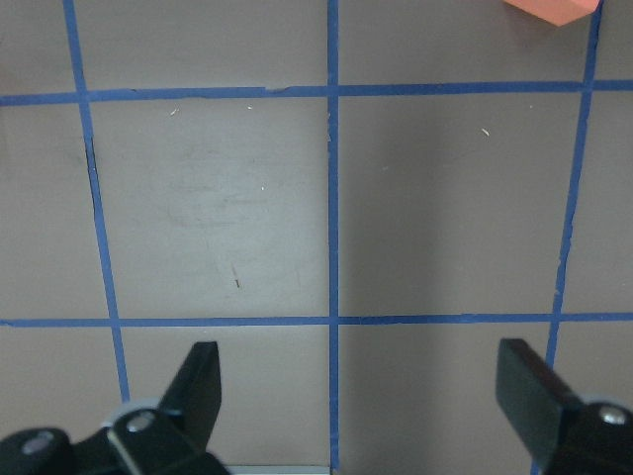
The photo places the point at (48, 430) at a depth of 9.8 centimetres.
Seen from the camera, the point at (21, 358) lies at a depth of 51.8 centimetres.
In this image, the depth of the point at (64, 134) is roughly 45.0 centimetres.
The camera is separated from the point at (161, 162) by 45.7 centimetres.
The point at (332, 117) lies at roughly 44.4 centimetres from the camera.
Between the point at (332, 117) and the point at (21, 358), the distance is 43.7 centimetres.
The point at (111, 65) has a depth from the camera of 43.2 centimetres.
